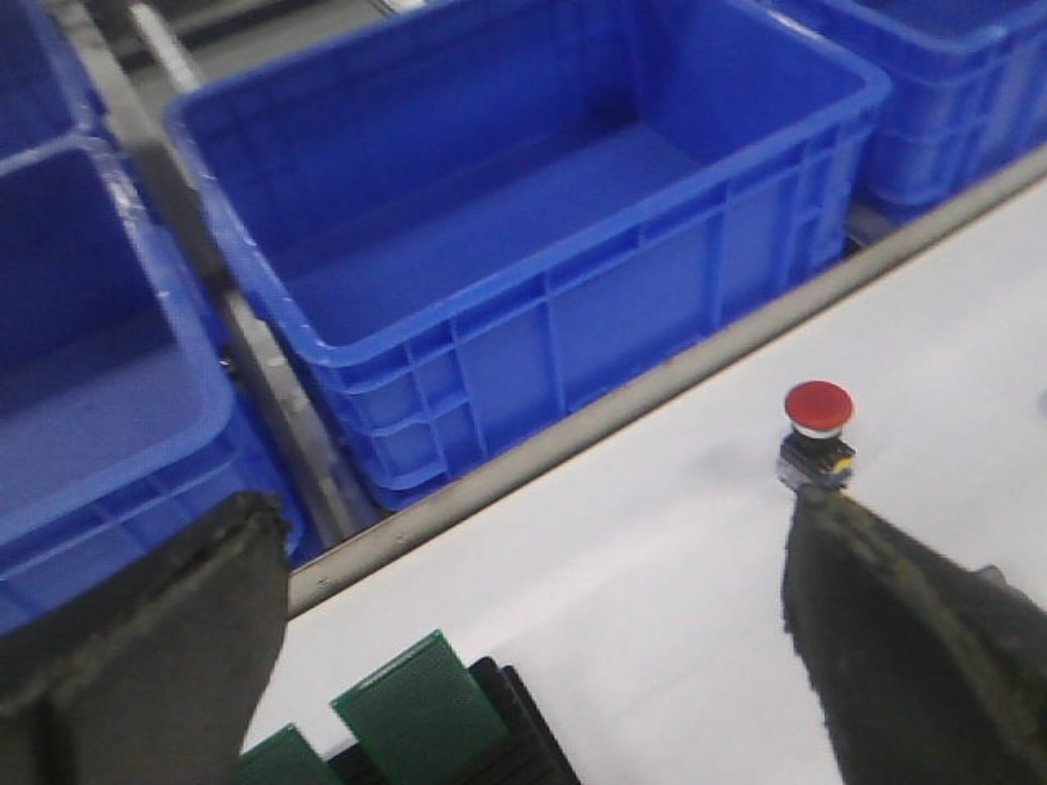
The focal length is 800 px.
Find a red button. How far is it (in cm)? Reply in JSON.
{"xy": [815, 404], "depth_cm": 47.5}
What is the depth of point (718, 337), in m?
0.596
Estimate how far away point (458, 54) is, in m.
0.687
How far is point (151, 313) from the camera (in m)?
0.679
